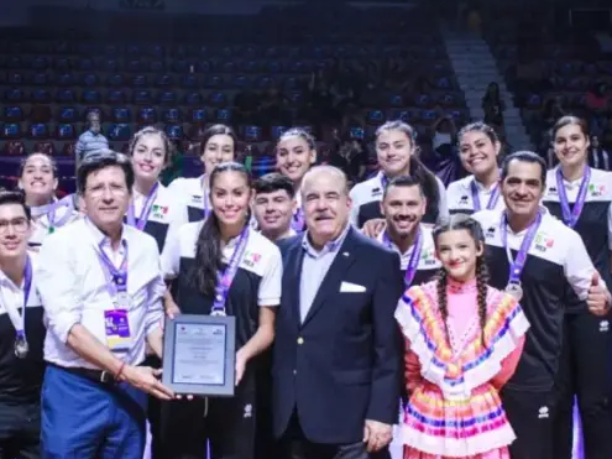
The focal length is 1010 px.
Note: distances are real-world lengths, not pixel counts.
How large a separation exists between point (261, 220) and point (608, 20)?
16.1m

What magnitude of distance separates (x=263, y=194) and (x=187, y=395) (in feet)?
3.48

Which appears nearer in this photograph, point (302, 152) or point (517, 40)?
point (302, 152)

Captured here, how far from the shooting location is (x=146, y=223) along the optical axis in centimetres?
478

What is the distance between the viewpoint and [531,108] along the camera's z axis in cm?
1535

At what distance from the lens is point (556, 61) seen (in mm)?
16821

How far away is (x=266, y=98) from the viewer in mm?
14376

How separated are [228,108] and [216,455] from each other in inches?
448

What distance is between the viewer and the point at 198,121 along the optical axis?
563 inches

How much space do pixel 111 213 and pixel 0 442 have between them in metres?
0.99

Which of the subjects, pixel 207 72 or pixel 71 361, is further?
pixel 207 72

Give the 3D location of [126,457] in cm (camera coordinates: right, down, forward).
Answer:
(-66, 84, 368)

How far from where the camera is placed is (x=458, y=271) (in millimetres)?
3841

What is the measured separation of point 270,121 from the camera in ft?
46.0

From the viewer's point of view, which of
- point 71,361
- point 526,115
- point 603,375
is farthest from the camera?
point 526,115

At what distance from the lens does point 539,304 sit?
426cm

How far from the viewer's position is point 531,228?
14.2ft

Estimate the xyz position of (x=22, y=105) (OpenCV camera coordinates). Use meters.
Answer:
(-4.12, -1.80, 14.51)

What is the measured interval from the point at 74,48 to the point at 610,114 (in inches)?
334

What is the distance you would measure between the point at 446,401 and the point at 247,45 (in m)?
13.9

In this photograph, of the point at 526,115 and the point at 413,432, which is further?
the point at 526,115

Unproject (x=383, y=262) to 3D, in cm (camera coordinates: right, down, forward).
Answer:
(29, 13, 385)

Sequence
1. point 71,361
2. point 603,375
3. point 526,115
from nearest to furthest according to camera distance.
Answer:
point 71,361, point 603,375, point 526,115
